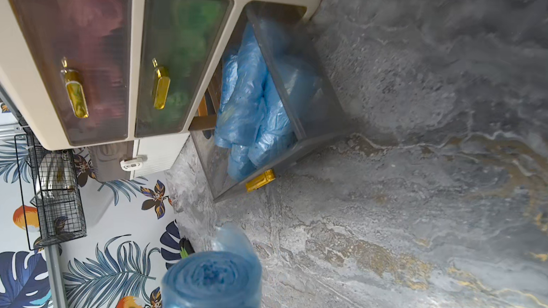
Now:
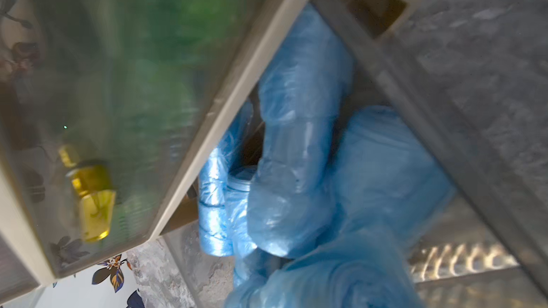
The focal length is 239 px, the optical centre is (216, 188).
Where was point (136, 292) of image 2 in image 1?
[173, 222]
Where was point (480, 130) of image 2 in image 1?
[334, 56]
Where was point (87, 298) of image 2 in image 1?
[137, 219]
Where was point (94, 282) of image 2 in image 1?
[143, 208]
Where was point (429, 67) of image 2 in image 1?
[319, 26]
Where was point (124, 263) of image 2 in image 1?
[166, 198]
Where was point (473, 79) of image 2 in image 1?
[332, 31]
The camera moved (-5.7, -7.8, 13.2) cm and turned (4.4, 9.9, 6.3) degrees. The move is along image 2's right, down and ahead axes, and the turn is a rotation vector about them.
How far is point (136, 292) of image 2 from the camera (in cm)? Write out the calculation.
Match in image 1: (173, 222)
Lens distortion: small, but non-square pixels can throw off triangulation
Estimated depth ≈ 70.6 cm
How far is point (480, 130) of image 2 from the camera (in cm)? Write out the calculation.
Match in image 1: (334, 56)
Lens distortion: small, but non-square pixels can throw off triangulation
Estimated depth ≈ 10.0 cm
